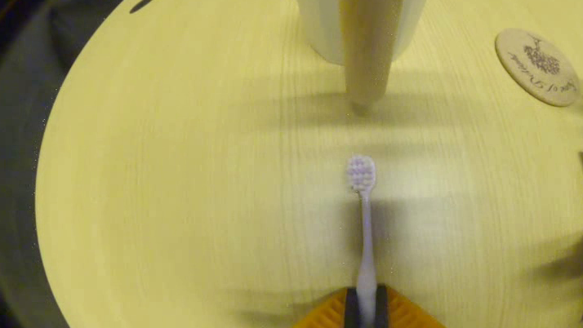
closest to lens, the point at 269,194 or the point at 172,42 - The point at 269,194
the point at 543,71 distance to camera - 125 mm
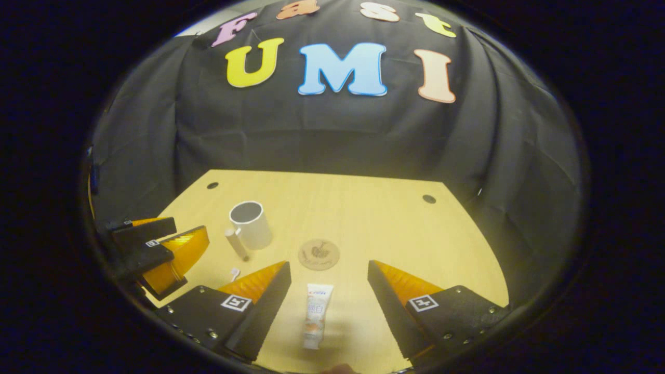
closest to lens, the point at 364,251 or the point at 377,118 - The point at 364,251
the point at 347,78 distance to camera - 469 mm
